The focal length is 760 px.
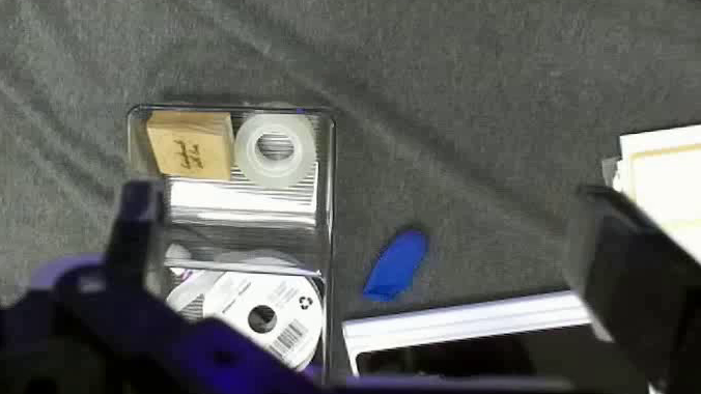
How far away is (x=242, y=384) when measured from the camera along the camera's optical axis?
8.8cm

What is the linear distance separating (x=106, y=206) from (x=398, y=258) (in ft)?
0.694

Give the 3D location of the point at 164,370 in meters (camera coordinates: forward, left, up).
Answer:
(0.089, 0.022, -0.020)

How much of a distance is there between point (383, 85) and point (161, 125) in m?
0.147

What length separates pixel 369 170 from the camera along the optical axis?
0.525 m

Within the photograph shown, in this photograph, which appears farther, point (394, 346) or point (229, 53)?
point (394, 346)

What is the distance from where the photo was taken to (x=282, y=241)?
538 millimetres

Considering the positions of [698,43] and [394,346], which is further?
[394,346]

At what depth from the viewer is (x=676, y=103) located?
0.505m

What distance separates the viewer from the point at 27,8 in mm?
484

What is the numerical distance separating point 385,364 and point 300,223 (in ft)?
0.390

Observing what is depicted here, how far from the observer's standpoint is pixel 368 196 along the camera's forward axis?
0.532 metres

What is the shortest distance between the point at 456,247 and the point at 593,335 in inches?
4.11

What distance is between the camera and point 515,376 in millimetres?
561

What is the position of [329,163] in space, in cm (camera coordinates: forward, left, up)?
(51.6, 1.5, 2.3)

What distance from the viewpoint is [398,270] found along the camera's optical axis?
54.5 cm

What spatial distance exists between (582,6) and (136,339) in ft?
1.448

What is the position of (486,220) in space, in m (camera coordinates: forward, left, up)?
(0.537, -0.090, -0.015)

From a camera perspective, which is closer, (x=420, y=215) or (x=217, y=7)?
(x=217, y=7)

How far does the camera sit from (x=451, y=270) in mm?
550

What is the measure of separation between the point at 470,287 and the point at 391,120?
132 millimetres
